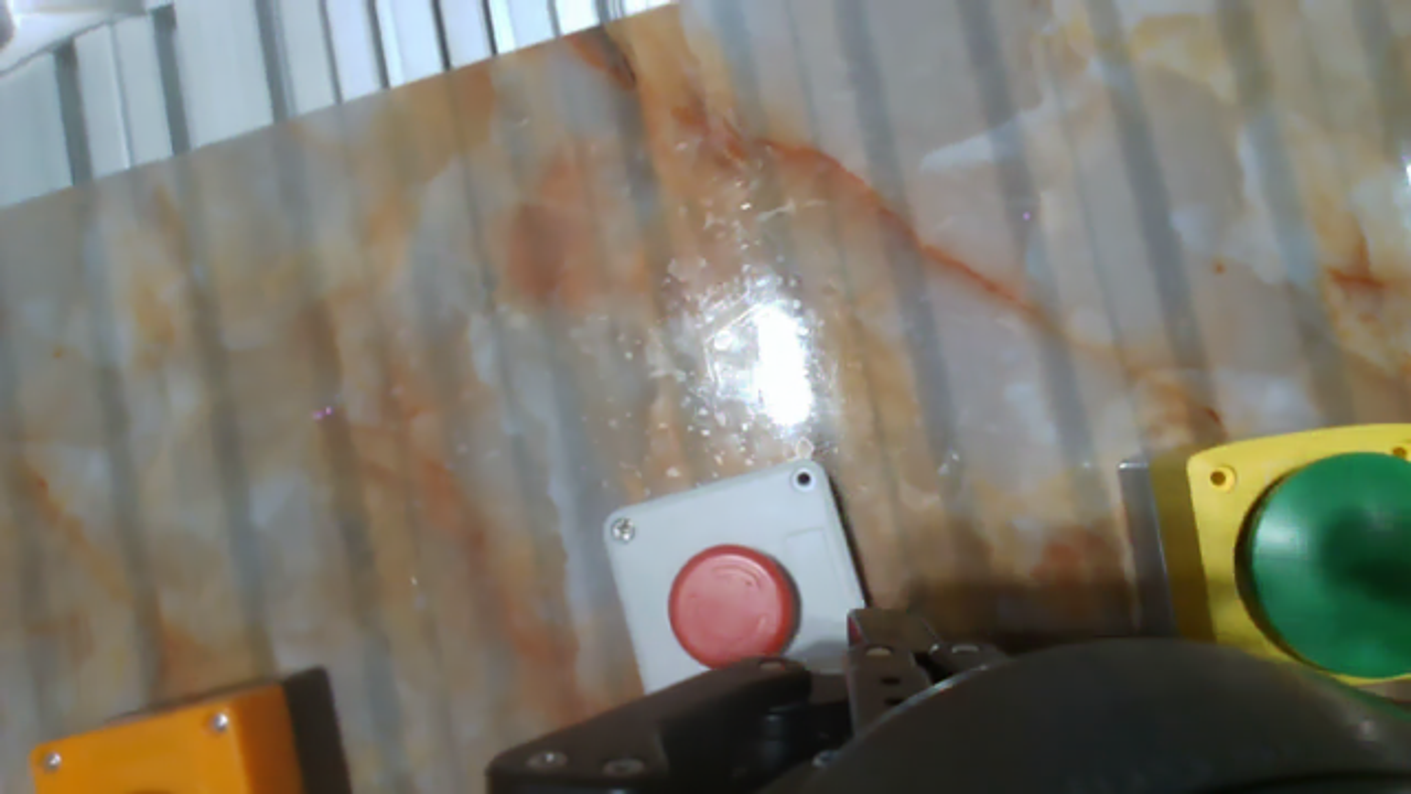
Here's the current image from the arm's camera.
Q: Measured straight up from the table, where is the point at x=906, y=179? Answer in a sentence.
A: Its height is 0.000 meters.
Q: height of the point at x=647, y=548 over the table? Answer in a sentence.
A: Its height is 0.069 meters.
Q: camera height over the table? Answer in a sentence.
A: The camera is at 0.374 meters.
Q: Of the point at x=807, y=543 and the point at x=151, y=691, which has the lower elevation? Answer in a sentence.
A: The point at x=151, y=691 is lower.
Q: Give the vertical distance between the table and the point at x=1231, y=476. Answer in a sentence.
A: It's 0.066 meters up.
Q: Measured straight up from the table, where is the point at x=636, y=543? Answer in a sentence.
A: Its height is 0.068 meters.
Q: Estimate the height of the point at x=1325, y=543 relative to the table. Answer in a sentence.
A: It's 0.087 meters up.
